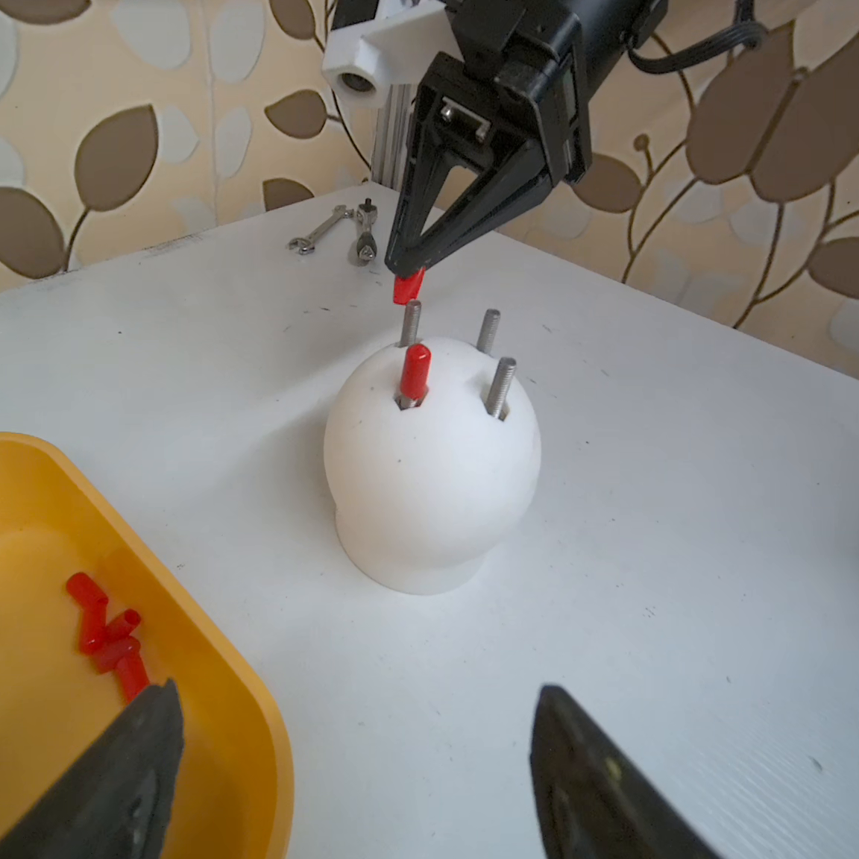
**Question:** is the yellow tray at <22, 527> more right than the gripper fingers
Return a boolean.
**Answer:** false

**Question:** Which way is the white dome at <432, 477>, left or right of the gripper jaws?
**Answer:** right

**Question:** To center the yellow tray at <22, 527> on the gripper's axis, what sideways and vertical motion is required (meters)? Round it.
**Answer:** left 0.19 meters; down 0.09 meters

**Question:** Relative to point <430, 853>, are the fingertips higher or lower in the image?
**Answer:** higher

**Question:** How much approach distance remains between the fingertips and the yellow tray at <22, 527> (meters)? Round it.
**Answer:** 0.17 meters

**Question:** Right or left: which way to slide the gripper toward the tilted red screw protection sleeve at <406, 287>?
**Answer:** right

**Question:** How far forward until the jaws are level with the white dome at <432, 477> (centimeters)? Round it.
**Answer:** 13 centimeters

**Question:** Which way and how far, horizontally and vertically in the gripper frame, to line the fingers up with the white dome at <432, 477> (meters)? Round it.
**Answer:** right 0.03 meters; down 0.03 meters

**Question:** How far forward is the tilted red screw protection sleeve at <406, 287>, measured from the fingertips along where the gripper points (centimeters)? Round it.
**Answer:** 21 centimeters

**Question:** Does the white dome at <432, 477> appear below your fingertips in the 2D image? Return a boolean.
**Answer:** false

